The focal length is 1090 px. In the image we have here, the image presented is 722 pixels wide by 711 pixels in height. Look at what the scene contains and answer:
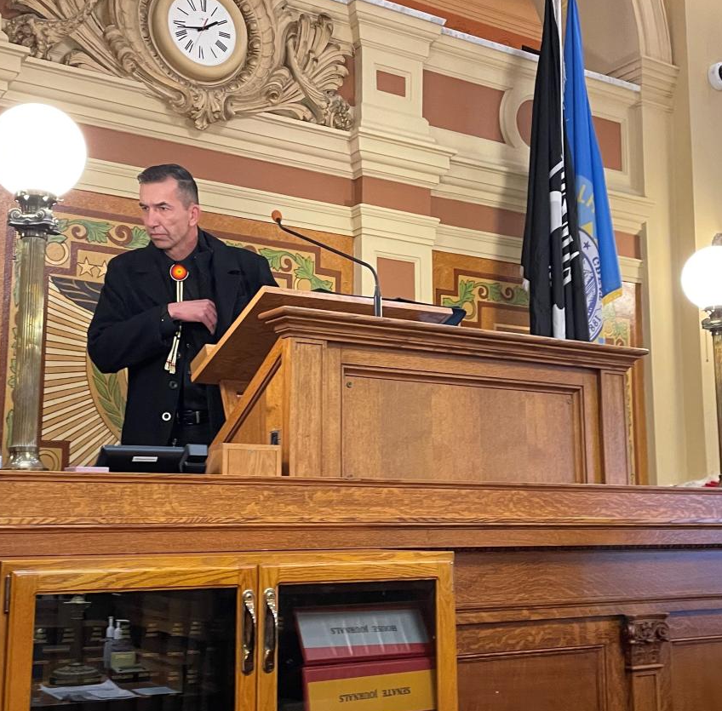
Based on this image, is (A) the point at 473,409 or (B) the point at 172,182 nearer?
(A) the point at 473,409

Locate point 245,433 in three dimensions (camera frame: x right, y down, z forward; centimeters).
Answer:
(-25, 17, 240)

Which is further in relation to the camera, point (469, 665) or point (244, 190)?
point (244, 190)

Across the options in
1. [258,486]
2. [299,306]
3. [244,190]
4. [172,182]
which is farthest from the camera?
[244,190]

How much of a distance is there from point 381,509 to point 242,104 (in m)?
3.05

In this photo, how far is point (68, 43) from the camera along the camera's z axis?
14.1 ft

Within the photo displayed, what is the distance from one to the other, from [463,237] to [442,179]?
0.99ft

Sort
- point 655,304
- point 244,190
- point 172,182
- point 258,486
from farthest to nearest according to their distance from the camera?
point 655,304 → point 244,190 → point 172,182 → point 258,486

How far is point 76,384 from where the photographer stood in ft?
13.9

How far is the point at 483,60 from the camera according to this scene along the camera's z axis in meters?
5.53

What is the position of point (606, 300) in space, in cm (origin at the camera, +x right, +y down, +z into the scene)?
(119, -27, 528)

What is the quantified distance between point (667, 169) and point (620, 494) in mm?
4159

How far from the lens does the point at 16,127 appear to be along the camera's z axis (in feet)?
7.56

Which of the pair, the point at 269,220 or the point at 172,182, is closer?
the point at 172,182

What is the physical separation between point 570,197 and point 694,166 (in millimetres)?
1276

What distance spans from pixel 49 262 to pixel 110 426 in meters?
0.67

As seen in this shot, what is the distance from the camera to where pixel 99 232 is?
4.33 metres

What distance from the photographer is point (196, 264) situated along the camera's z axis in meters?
3.66

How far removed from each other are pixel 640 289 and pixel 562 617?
4.00m

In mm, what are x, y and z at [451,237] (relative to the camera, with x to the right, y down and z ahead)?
(442, -572, 5317)

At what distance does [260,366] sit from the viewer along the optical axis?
93.7 inches

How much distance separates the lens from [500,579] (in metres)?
2.18

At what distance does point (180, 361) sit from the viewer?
135 inches
